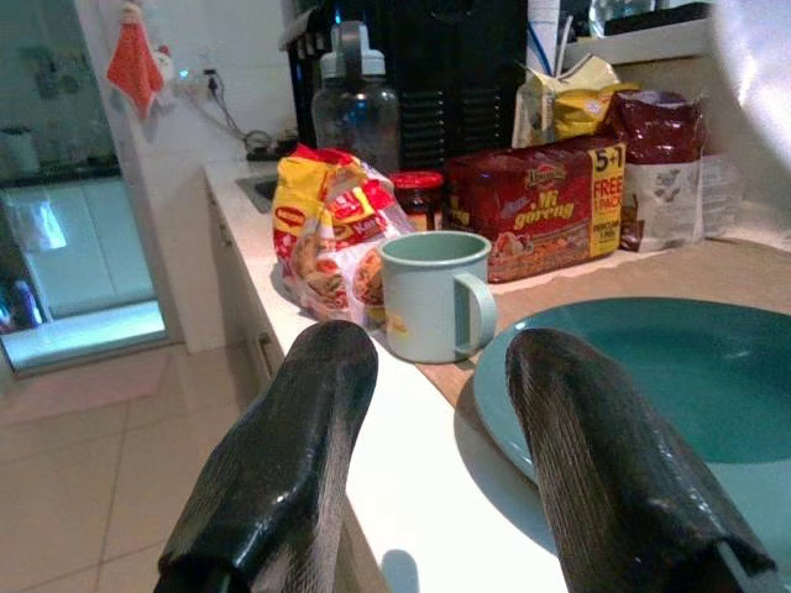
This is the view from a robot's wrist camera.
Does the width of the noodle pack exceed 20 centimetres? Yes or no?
No
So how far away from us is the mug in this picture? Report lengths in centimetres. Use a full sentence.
Relative to the camera, the mug sits at a depth of 34 centimetres.
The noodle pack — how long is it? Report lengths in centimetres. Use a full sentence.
Measured along its longest side, the noodle pack is about 18 centimetres.
